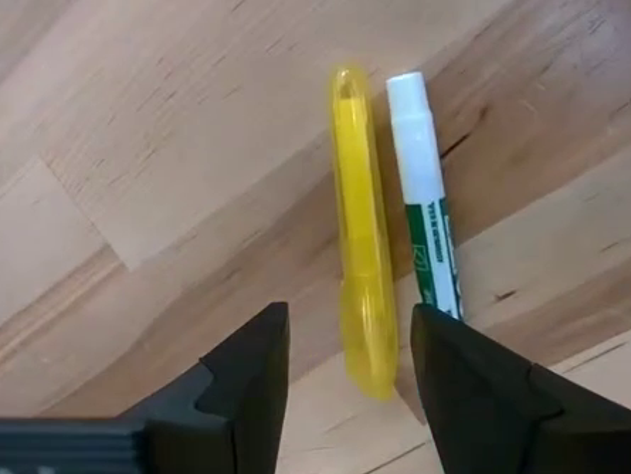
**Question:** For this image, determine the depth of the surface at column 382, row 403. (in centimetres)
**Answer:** 13.9 centimetres

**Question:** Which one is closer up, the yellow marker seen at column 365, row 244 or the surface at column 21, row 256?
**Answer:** The yellow marker seen at column 365, row 244

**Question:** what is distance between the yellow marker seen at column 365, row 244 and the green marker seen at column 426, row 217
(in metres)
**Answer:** 0.017 metres

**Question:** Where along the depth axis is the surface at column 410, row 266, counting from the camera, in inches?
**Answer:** 4.9 inches

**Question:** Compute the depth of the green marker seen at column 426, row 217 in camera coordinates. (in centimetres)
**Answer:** 11.2 centimetres

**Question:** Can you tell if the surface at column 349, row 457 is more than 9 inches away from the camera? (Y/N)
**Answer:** N

